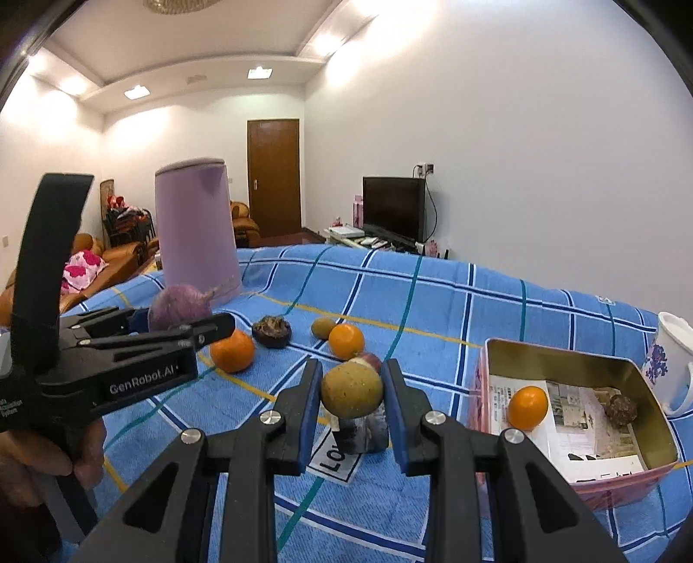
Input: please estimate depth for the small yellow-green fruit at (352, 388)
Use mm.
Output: 103 millimetres
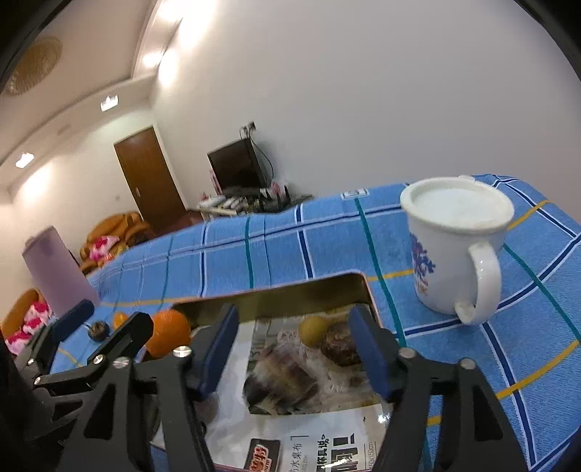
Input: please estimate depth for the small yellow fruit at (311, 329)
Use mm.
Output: 172 millimetres
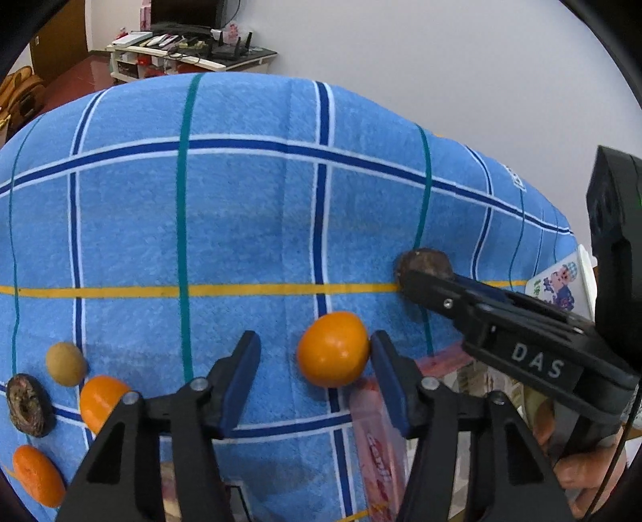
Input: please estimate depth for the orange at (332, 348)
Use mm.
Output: 109 millimetres
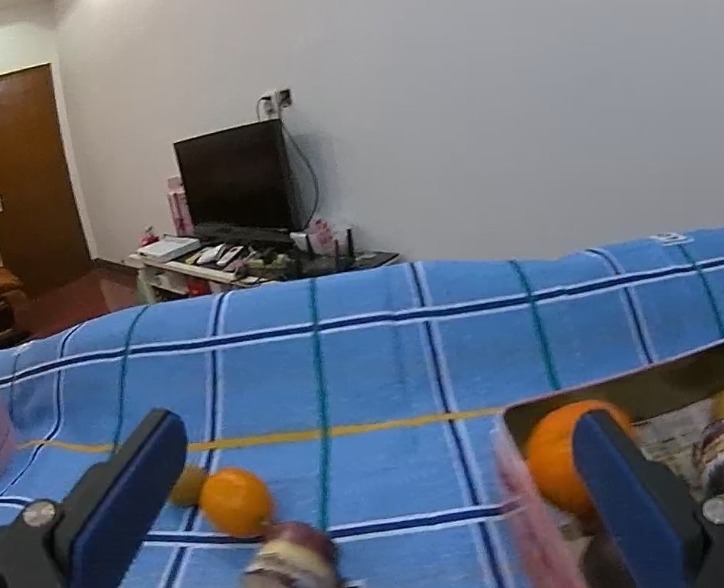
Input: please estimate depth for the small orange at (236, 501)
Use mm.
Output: 210 millimetres
